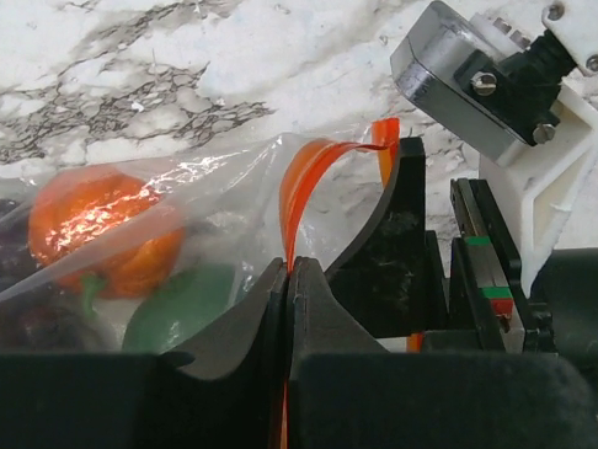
3D distance between the spot at (278, 6) and the spot at (513, 401) ... 37 cm
the spot at (213, 53) distance from the spot at (62, 286) ... 19 cm
depth reading for the spot at (278, 6) ... 35 cm
